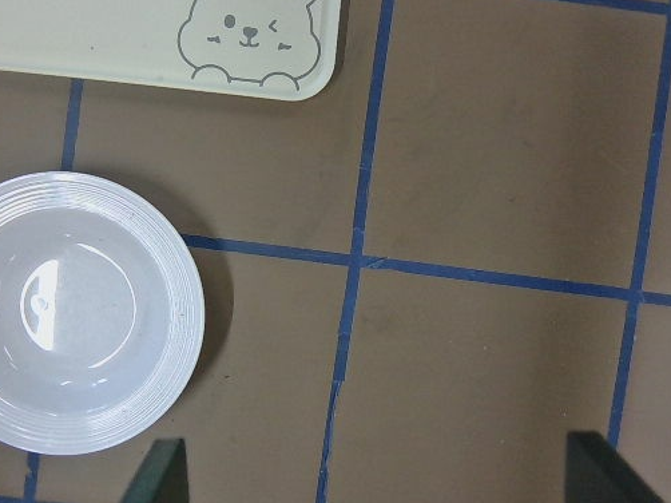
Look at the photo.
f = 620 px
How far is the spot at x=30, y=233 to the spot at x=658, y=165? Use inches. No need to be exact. 20 inches.
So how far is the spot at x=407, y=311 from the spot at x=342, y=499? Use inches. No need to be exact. 7 inches.
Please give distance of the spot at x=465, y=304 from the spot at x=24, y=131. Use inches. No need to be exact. 15 inches.
